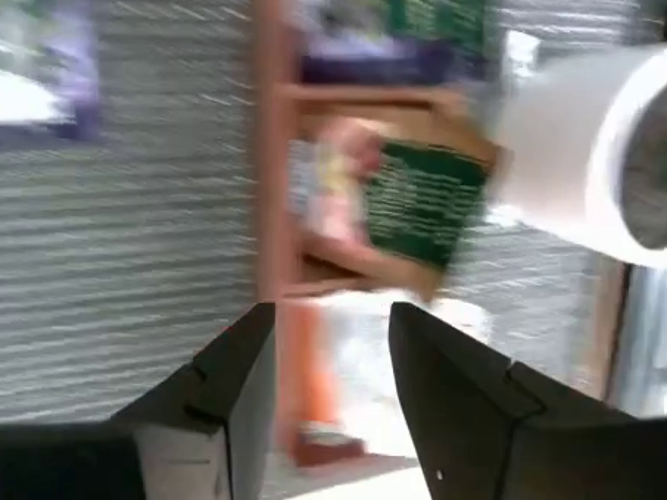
remaining stroke from the gripper tips to the round white pot at (x=580, y=149) (m): 0.104
the round white pot at (x=580, y=149) left/right of gripper: right
